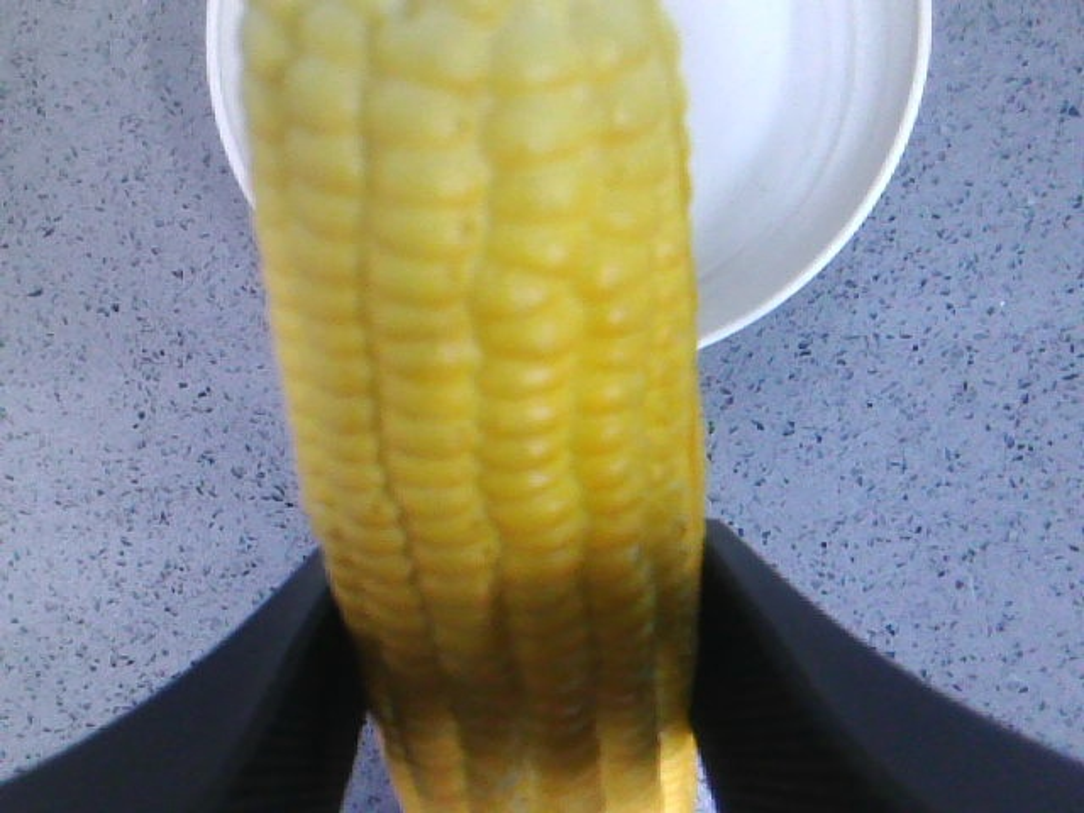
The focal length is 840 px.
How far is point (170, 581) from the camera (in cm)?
25.5
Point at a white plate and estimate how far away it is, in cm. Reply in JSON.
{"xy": [803, 85], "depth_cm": 24.1}
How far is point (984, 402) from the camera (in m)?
0.237
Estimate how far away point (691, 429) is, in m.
0.094
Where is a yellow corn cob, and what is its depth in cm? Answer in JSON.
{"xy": [471, 185], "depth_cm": 7.0}
